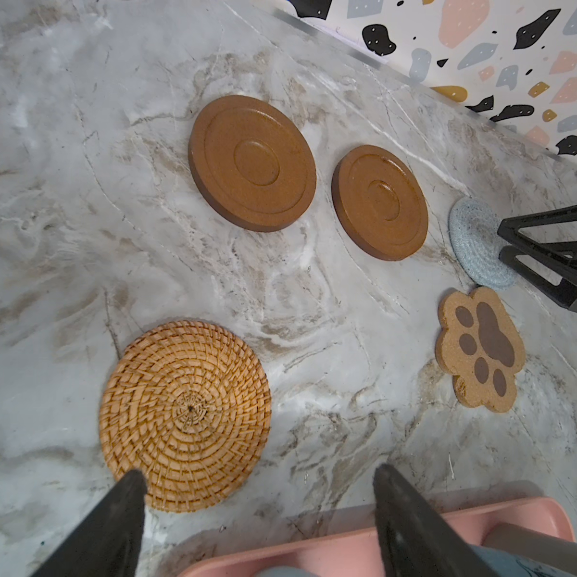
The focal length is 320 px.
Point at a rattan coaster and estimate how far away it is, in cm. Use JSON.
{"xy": [185, 409], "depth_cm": 20.1}
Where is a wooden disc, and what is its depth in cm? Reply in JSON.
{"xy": [249, 155], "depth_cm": 26.2}
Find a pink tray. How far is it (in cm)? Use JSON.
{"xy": [336, 556], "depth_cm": 21.9}
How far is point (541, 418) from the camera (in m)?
0.341
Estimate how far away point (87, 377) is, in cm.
18.9
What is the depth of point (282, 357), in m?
0.239
